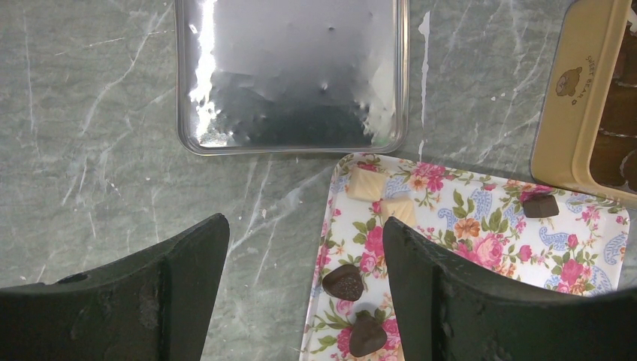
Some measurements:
To reach the floral tray at column 558, row 252, which way would the chocolate at column 341, row 281 need to slide across the image, right or left?
A) left
B) right
B
Judging by the photo, is the floral tray at column 558, row 252 more to the left or more to the right than the shiny metal lid at column 293, row 71?
A) right
B) left
A
Which is it in the photo: is the chocolate at column 341, row 281 up or down from the shiny metal lid at column 293, row 71?
A) up
B) down
B
The shiny metal lid at column 293, row 71 is the goal: which vertical direction on screen gets the floral tray at column 558, row 252 there?
A) down
B) up
B
